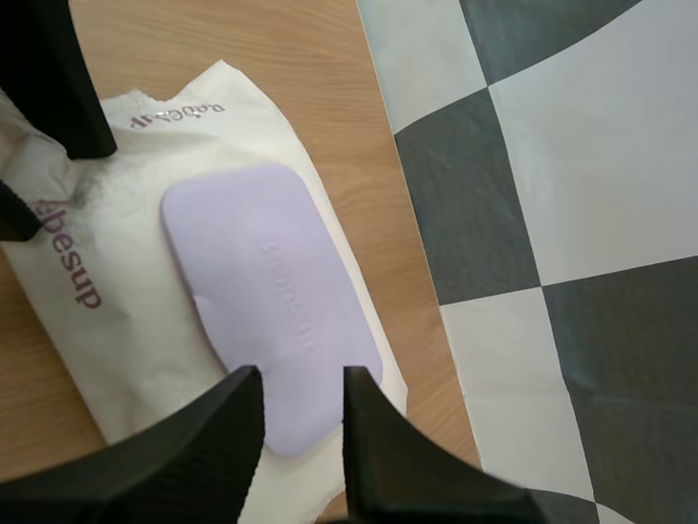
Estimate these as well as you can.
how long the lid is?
11.1 cm
